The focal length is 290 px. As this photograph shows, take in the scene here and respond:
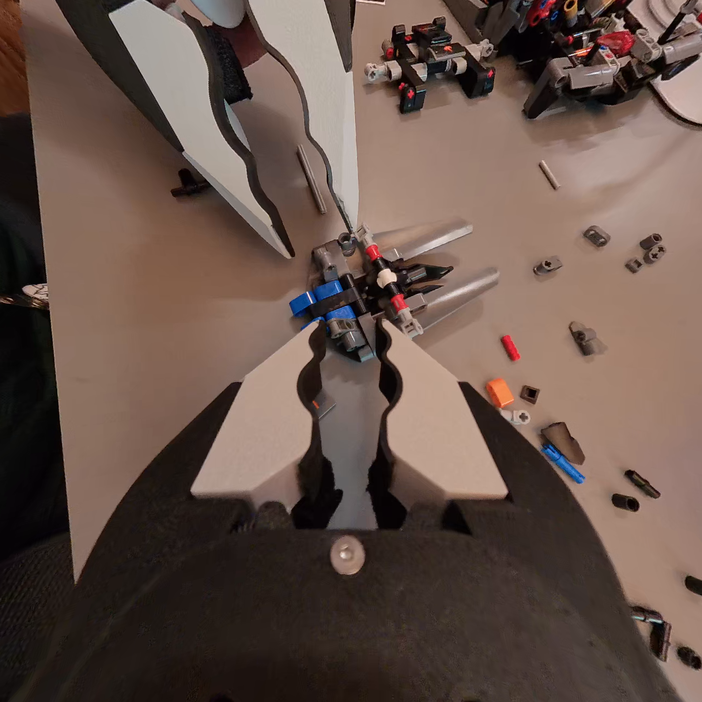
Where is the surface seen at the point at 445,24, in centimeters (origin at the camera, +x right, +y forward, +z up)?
(7.2, 22.5, 24.9)

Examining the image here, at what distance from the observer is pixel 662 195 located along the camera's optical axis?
21.2 centimetres

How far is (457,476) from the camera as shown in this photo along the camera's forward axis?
0.07 meters

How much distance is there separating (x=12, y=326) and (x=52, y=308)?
0.03 meters

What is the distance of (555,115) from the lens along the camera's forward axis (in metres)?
0.23

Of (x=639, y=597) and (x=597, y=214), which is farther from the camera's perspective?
(x=597, y=214)

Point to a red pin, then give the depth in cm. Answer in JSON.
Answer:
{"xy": [509, 347], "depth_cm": 17.2}

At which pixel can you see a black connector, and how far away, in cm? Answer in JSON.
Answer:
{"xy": [188, 185], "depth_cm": 18.5}

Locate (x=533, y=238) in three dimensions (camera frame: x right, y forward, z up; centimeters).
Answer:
(12.2, 19.7, 7.5)

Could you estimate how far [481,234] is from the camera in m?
0.20

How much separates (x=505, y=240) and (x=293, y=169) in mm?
151

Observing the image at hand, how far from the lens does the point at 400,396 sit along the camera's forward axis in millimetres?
88

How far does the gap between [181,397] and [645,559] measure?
10.03 inches

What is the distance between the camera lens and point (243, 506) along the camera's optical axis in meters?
0.06

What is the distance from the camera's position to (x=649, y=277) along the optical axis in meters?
0.19

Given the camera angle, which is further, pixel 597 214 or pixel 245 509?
pixel 597 214

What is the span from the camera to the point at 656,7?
253 millimetres

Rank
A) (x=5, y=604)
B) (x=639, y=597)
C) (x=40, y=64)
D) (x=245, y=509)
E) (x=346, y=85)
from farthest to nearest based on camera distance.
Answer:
(x=40, y=64), (x=5, y=604), (x=639, y=597), (x=346, y=85), (x=245, y=509)

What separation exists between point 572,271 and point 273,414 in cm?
21.1

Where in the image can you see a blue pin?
(562, 463)
